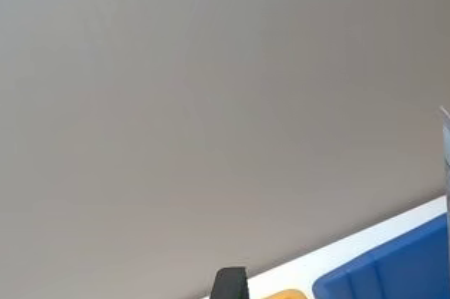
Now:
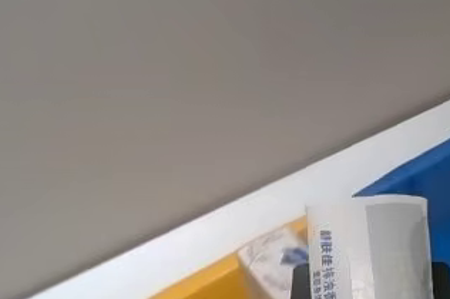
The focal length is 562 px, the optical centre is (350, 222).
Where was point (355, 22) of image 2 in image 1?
[339, 127]
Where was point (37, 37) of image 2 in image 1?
[59, 137]
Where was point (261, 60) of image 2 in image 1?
[253, 159]
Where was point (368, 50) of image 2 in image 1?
[352, 151]
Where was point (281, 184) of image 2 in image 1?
[272, 270]
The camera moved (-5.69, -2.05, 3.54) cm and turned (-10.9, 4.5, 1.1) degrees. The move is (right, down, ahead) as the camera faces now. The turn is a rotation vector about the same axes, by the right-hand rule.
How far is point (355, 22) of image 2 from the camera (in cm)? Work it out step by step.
In image 1: (339, 127)
Lens distortion: small
Without the rotation = (339, 127) rotated by (10.9, -4.5, -1.1) degrees = (290, 12)
Disparity in x = 290 - 355 = -65 px
Pixels from centre = 290 - 350 = -60 px
Depth = (focal length · move right - pixels from centre · move ahead) / disparity = (562 · (-5.69) - (-60) · 3.54) / (-65) = (-3197.78 - (-212.4)) / (-65) = -2985.38 / (-65) = 45.9 cm
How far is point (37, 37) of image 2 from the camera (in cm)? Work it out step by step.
In image 1: (59, 137)
Lens distortion: small
Without the rotation = (59, 137) rotated by (10.9, -4.5, -1.1) degrees = (-19, 23)
Disparity in x = -19 - 37 = -56 px
Pixels from centre = -19 - 350 = -369 px
Depth = (focal length · move right - pixels from centre · move ahead) / disparity = (562 · (-5.69) - (-369) · 3.54) / (-56) = (-3197.78 - (-1306.26)) / (-56) = -1891.52 / (-56) = 33.8 cm
